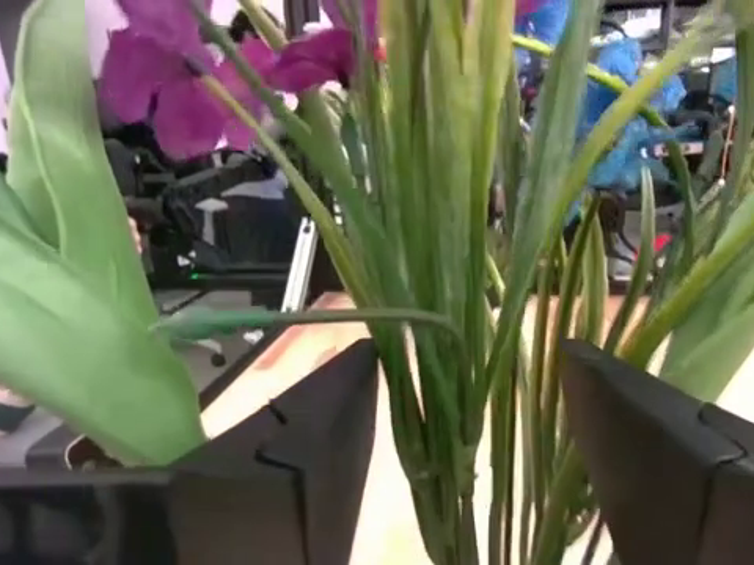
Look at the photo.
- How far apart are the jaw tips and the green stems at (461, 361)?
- about 0.005m
